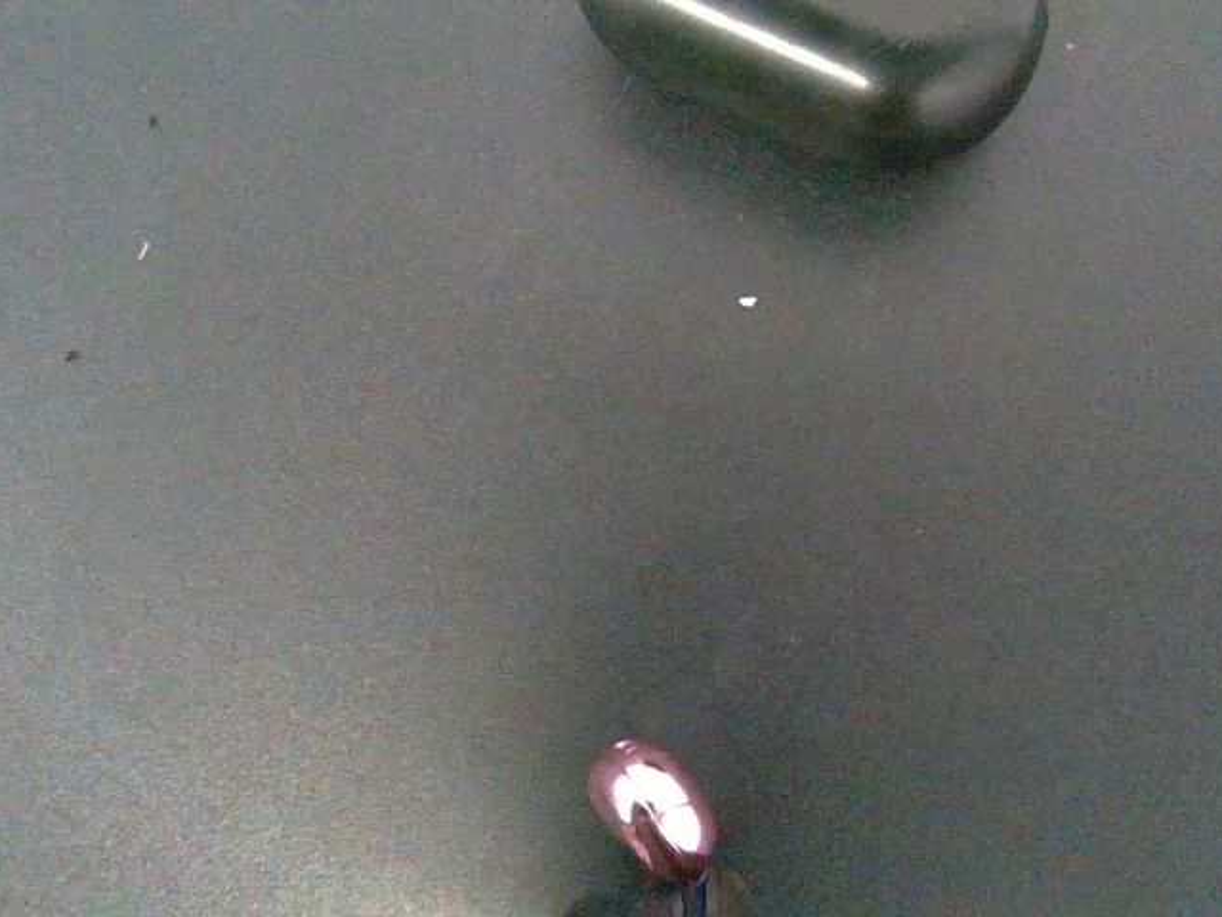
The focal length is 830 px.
What's the glossy pinkish earbud at (650, 803)'s width, in centimetres? Digits only. 1.2
Length of the glossy pinkish earbud at (650, 803) (longest side), in centimetres? Digits only. 2.0
How much distance separates the camera from the glossy pinkish earbud at (650, 803), in centimetres? Digits only. 10.9
